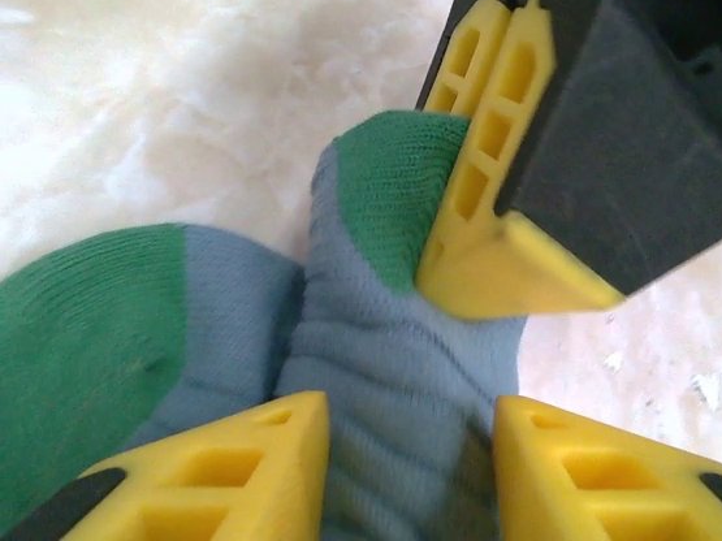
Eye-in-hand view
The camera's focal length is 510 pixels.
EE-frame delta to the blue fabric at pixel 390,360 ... 0.4 centimeters to the left / 0.9 centimeters up / 0.5 centimeters forward
